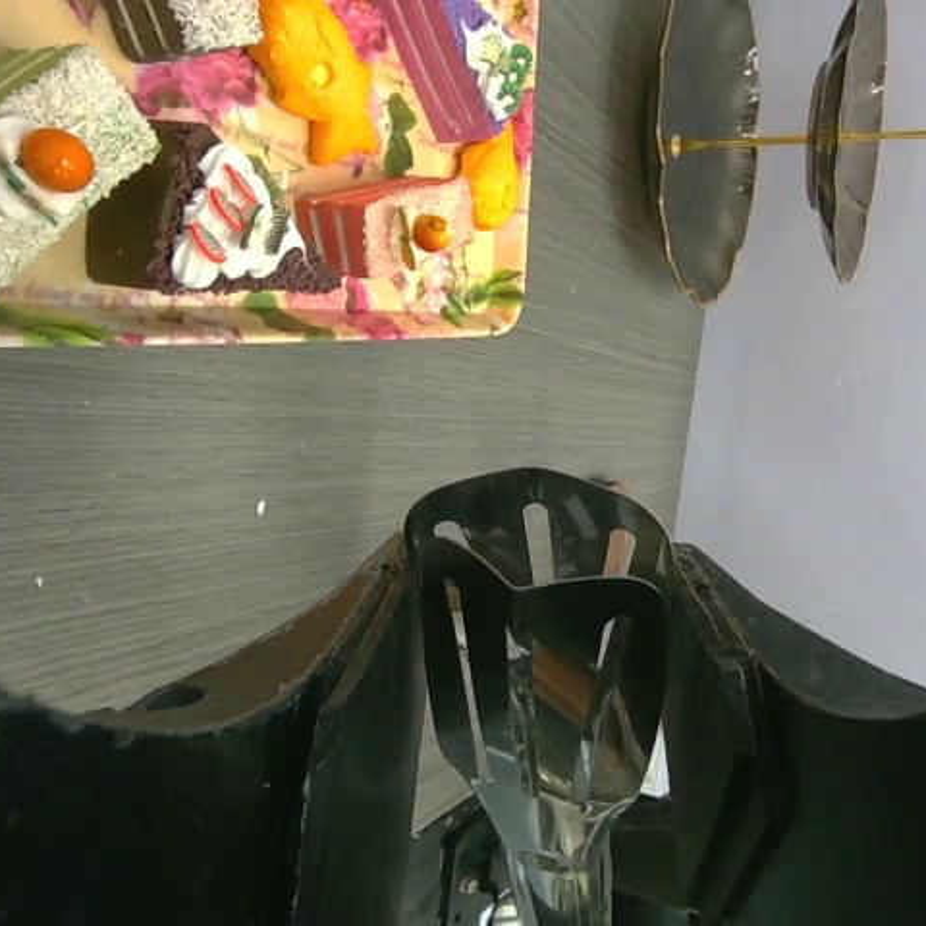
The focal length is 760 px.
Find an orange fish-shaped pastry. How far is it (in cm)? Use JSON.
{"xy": [307, 58], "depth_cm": 24.7}
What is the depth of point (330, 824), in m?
0.076
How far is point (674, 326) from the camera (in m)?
0.658
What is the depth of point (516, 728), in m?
0.137
